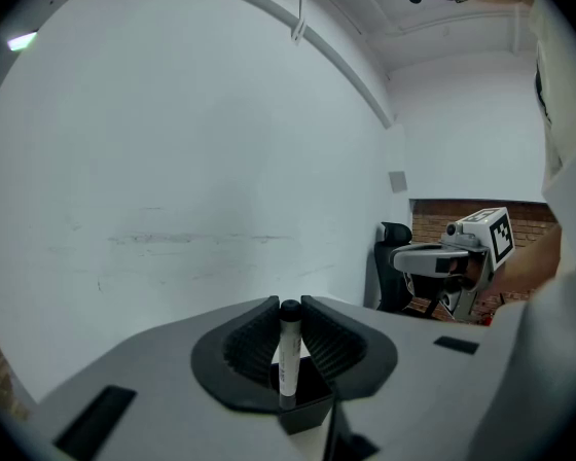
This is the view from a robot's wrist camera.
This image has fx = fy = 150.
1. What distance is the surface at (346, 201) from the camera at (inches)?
about 29.6 in
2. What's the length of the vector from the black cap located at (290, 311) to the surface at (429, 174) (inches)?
about 66.3 in
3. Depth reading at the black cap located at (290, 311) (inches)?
about 4.1 in
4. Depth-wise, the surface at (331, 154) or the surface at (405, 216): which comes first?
the surface at (331, 154)
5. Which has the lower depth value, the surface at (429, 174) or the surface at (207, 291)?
the surface at (207, 291)
